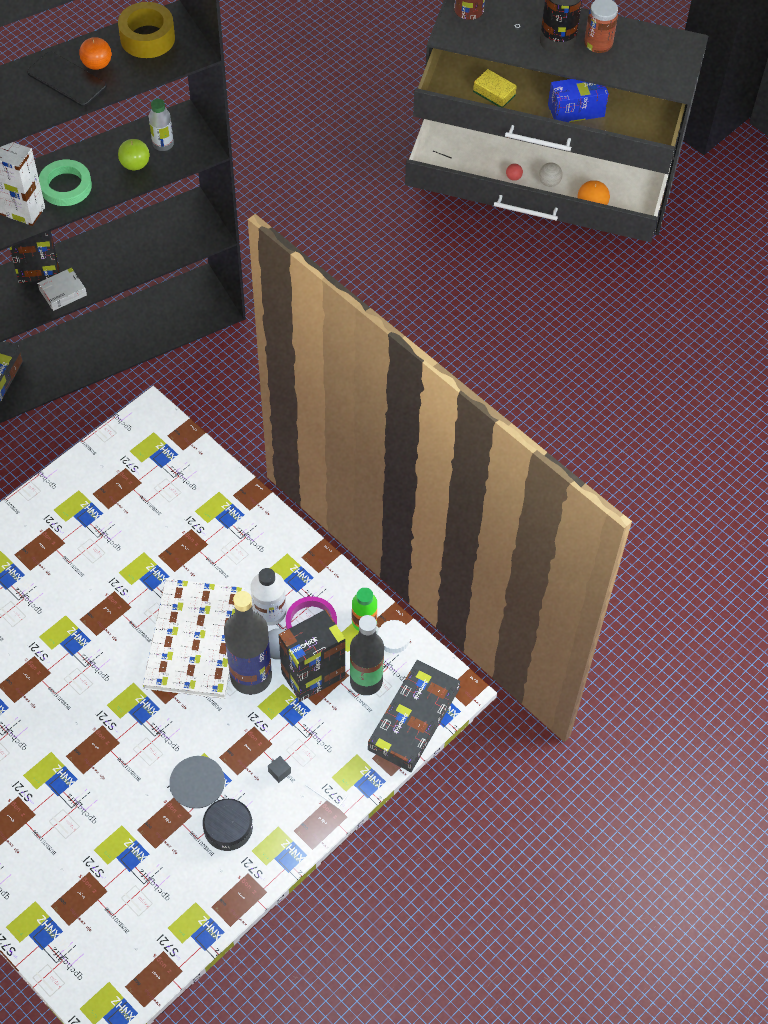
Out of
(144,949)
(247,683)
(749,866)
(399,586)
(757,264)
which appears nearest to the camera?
(144,949)

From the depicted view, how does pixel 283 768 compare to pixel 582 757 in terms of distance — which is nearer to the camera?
pixel 283 768

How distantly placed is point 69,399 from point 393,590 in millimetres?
956

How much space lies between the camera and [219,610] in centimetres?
315.3

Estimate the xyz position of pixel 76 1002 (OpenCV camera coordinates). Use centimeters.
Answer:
(-50.3, 80.3, 280.4)

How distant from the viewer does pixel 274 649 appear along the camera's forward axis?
3.082m

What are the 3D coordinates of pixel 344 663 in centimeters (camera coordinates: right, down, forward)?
(-7.0, 27.0, 305.6)

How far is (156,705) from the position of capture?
3074 millimetres

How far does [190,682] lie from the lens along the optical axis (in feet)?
10.100

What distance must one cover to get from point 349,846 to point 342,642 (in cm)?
84.0

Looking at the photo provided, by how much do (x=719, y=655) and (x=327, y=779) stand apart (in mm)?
1256

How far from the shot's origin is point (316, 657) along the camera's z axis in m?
2.967

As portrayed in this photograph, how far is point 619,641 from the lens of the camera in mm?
3921

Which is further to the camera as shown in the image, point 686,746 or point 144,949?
point 686,746

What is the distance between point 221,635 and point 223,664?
59mm

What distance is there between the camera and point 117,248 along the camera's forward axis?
408.6cm

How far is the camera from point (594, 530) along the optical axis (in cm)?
306.0
